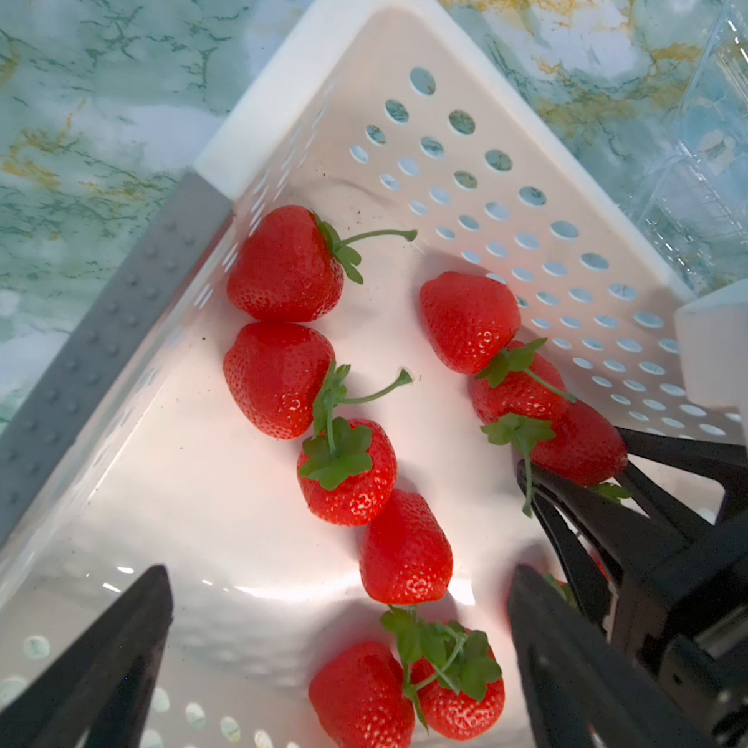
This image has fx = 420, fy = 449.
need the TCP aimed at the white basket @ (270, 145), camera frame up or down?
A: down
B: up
B: up
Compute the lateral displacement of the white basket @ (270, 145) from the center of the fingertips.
left 1.3 centimeters
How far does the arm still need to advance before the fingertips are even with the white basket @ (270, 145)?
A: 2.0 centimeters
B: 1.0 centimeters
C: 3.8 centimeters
C: 3.8 centimeters
